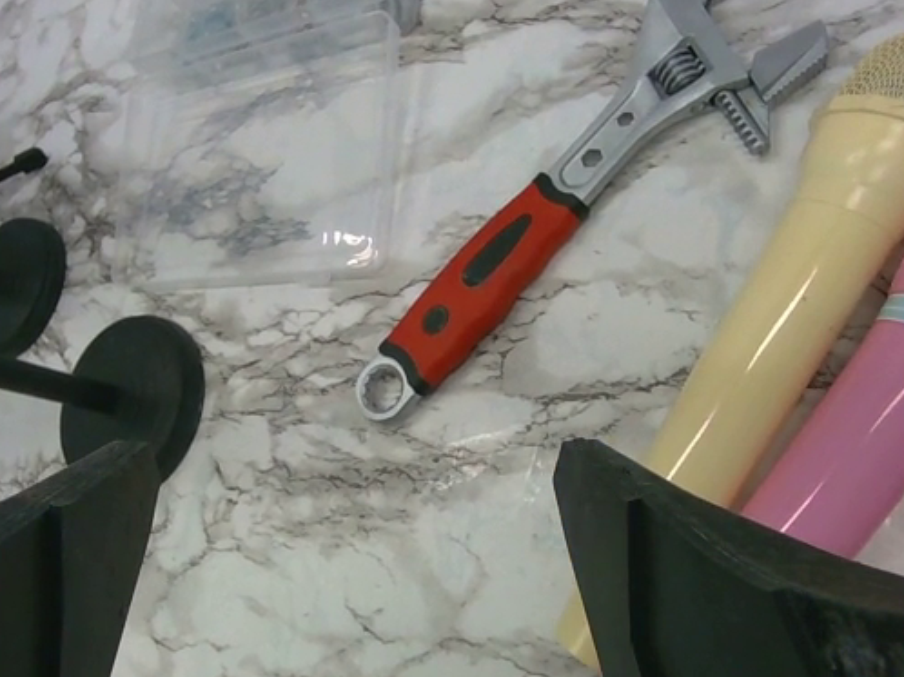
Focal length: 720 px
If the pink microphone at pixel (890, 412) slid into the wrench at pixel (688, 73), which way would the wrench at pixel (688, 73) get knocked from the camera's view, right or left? left
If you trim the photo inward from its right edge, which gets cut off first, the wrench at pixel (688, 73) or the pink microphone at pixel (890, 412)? the pink microphone
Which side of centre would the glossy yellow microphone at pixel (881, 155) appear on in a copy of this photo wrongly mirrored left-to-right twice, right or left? right
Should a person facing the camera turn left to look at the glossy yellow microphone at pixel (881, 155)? yes
